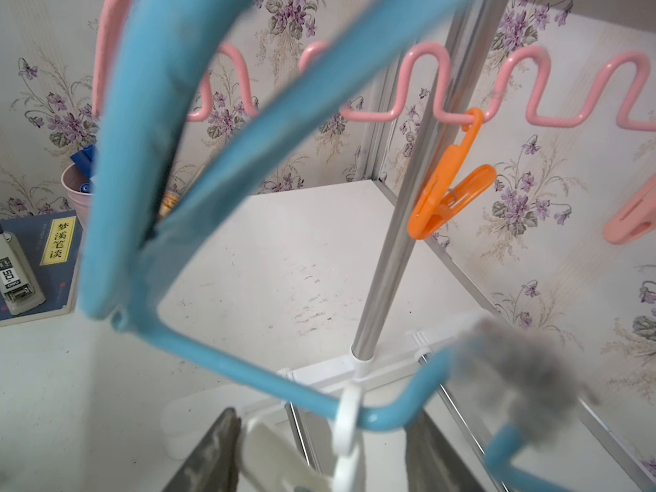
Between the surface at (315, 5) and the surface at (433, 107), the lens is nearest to the surface at (433, 107).
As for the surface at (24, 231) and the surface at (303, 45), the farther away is the surface at (303, 45).
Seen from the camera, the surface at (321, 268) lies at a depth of 500 millimetres.
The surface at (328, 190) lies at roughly 658 millimetres from the camera.
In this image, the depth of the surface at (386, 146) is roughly 709 millimetres.
